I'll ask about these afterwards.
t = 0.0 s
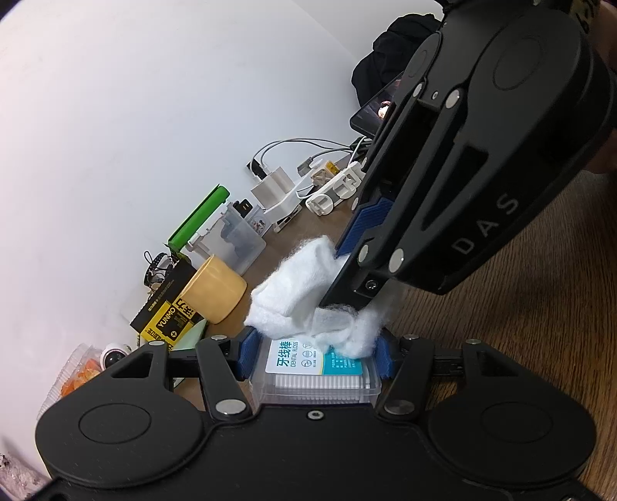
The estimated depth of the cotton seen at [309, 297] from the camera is 11.7 cm.
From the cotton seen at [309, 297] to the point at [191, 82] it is 82.3 cm.
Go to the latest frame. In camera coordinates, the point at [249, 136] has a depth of 74.8 cm.
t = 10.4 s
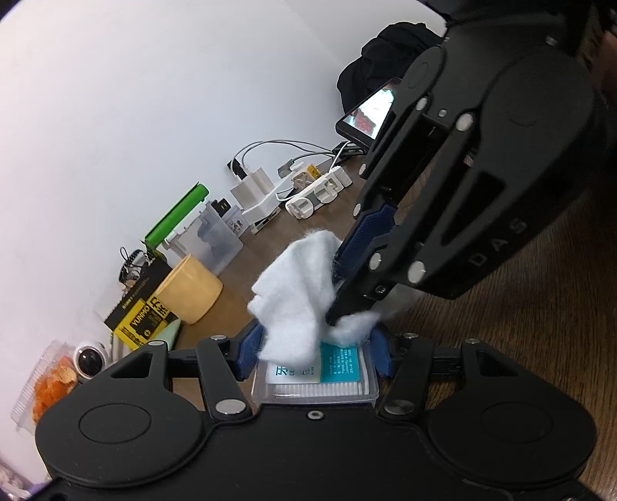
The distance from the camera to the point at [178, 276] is 40.2 cm.
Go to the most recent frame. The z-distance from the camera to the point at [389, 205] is 13.6 cm.
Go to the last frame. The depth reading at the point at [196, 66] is 66.3 cm.
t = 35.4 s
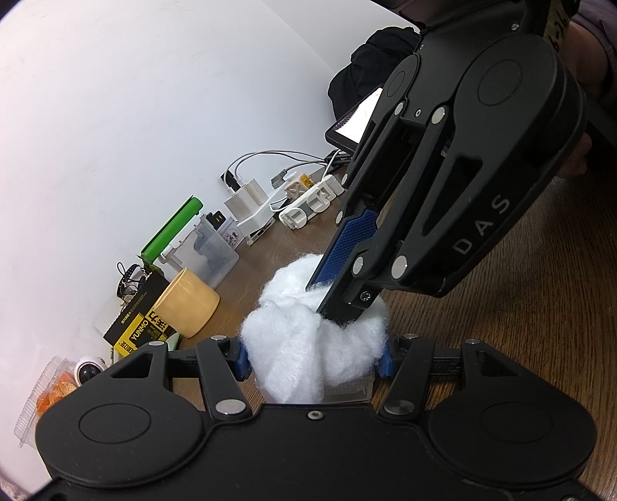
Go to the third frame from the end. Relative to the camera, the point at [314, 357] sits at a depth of 11.5 cm.
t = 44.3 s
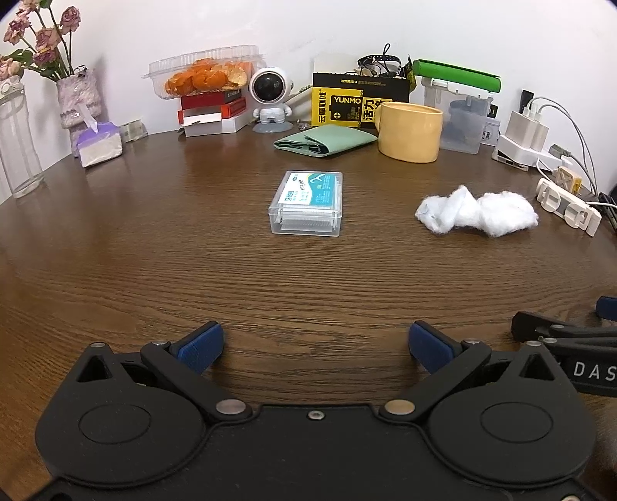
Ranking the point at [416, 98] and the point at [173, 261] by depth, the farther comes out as the point at [416, 98].
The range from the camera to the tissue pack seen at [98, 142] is 42.9 cm.
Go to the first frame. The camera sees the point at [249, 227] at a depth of 56.4 cm.
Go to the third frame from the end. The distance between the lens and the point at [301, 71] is 87.2 cm.
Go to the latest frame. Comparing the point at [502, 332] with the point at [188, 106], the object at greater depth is the point at [188, 106].
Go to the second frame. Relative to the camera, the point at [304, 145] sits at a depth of 87.1 cm.
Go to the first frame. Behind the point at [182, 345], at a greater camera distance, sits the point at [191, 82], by 20.2 cm.
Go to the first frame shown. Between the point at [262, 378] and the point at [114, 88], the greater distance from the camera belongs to the point at [114, 88].
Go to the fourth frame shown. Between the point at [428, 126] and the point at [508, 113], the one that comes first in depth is the point at [428, 126].
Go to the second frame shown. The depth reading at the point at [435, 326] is 14.0 cm.
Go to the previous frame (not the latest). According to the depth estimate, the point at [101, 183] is 53.7 cm from the camera.
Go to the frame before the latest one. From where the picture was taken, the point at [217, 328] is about 37.2 cm away.
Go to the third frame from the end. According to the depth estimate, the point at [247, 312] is 31.6 cm from the camera.
